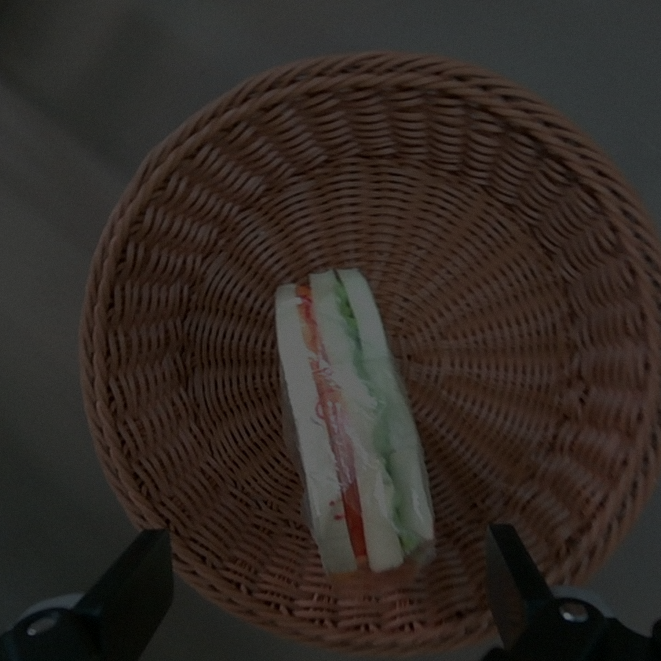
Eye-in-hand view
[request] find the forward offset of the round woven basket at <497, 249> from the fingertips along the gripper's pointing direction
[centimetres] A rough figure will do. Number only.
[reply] 14
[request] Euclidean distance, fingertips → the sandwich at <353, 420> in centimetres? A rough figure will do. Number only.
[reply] 6
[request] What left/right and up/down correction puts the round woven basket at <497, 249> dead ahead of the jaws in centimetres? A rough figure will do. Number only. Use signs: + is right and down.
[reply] (8, -8)
